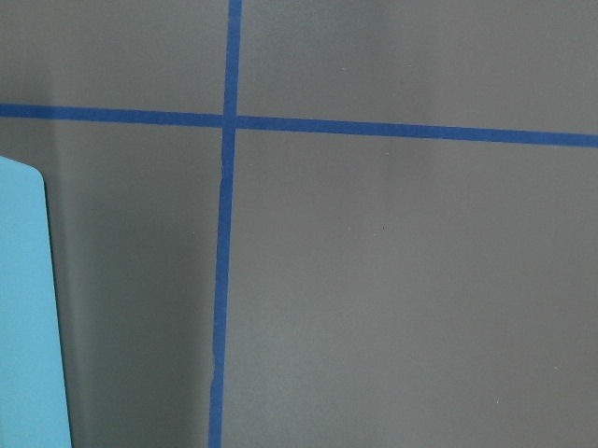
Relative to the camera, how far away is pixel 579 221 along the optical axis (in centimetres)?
35.3

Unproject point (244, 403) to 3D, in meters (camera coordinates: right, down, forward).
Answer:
(-0.044, 0.147, 0.348)

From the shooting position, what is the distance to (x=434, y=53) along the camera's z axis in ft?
1.125

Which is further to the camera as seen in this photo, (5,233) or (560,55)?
(560,55)

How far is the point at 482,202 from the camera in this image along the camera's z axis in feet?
1.145

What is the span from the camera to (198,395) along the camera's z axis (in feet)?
1.137

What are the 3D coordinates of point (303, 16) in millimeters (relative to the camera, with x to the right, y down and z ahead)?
(3, -162, 338)

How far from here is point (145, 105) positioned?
0.336m

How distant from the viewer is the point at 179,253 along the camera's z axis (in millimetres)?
342

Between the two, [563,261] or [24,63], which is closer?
[24,63]

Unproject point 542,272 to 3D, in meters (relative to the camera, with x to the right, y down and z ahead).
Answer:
(0.200, 0.041, 0.353)

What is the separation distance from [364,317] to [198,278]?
5.41 inches

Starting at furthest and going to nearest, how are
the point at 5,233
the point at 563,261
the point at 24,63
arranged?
the point at 563,261
the point at 24,63
the point at 5,233

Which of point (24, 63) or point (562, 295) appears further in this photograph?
point (562, 295)

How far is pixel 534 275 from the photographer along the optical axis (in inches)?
13.90

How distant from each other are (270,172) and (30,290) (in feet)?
0.629

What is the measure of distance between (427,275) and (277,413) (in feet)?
0.544

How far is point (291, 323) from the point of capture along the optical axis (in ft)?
1.140

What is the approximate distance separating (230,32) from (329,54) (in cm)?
7.9

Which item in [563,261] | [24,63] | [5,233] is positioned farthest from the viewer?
[563,261]

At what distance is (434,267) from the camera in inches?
13.77

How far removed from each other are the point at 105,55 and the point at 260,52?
4.73 inches

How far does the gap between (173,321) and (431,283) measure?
0.210 m
